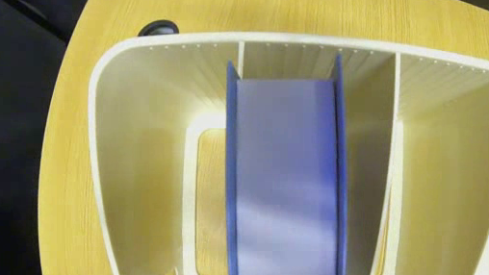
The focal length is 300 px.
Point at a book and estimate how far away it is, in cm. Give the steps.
Pixel: (286, 244)
Edge pixels: (227, 246), (346, 246)
Apparent size = 346 - 227 = 119 px
Actual size: about 3.9 cm
Depth = focal length * actual size / apparent size = 300 * 3.9 / 119 = 9.8 cm
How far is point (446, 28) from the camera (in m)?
0.328
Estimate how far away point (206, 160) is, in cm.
30.1
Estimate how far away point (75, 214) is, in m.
0.296
